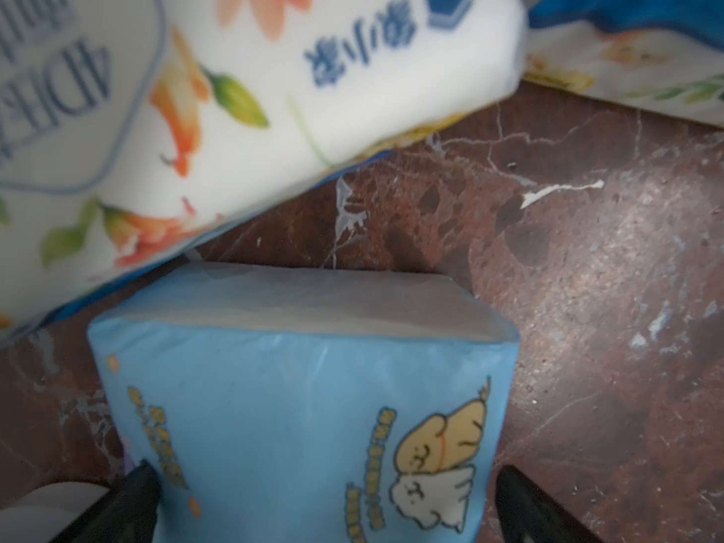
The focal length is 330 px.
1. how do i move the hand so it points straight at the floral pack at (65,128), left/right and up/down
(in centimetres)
Left 3.8 centimeters / up 8.7 centimeters.
